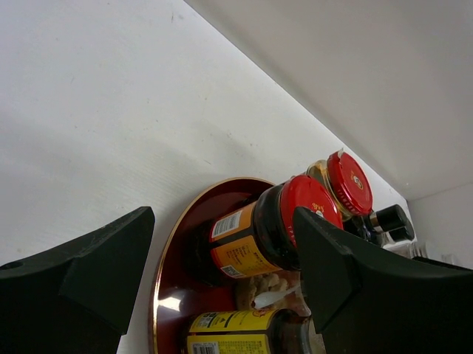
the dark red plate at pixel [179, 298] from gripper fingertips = 5.5 inches
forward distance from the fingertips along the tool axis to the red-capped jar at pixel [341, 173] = 3.4 inches
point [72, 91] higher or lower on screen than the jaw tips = higher
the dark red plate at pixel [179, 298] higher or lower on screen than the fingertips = lower
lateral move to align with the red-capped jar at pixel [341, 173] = 4.1 inches right
